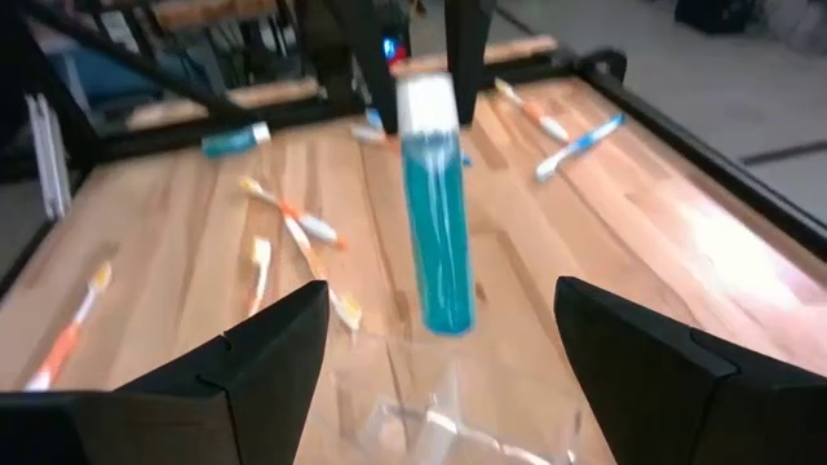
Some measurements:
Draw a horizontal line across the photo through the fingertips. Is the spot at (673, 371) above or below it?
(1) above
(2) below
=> (2) below
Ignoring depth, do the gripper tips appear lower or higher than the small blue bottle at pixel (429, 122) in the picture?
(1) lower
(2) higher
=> (1) lower
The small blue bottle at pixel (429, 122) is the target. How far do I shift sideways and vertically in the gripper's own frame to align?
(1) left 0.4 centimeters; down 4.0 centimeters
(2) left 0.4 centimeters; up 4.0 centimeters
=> (2) left 0.4 centimeters; up 4.0 centimeters
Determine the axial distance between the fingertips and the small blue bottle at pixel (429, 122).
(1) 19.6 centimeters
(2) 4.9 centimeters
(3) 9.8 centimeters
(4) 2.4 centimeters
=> (2) 4.9 centimeters
